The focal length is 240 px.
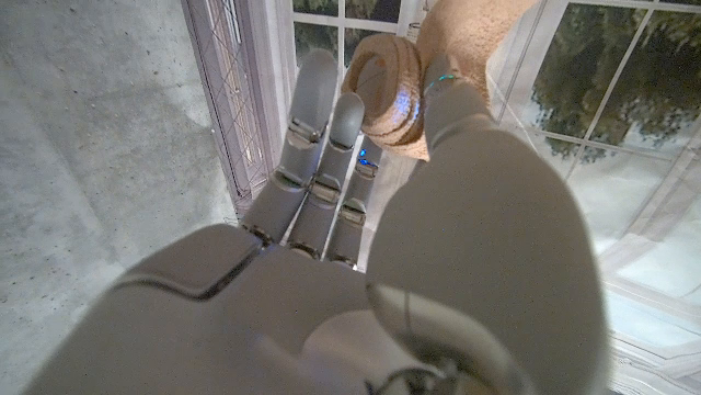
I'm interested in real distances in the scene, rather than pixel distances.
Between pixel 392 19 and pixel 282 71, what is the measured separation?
20.8 centimetres

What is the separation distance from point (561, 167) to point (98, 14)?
2.379 feet

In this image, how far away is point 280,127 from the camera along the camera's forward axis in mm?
504

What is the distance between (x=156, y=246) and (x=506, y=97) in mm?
787

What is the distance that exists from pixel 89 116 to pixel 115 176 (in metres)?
0.108

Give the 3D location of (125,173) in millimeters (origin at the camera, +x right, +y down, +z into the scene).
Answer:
(-465, -60, 494)

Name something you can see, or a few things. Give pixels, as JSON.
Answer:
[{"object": "wrap", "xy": [390, 89]}]

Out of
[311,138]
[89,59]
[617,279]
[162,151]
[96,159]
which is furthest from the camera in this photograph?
[162,151]

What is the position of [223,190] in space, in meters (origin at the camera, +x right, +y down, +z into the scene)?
(-0.426, -0.047, 0.794)

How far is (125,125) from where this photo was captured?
471 millimetres

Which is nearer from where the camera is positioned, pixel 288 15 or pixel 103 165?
pixel 288 15

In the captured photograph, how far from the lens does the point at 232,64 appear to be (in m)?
0.445

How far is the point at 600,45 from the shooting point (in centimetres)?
27.4

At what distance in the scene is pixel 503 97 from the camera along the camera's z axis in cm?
32.8

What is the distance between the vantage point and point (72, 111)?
39.4 cm

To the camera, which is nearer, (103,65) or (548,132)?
(548,132)

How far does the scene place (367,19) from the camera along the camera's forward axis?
355 millimetres

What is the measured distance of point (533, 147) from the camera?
0.326 meters
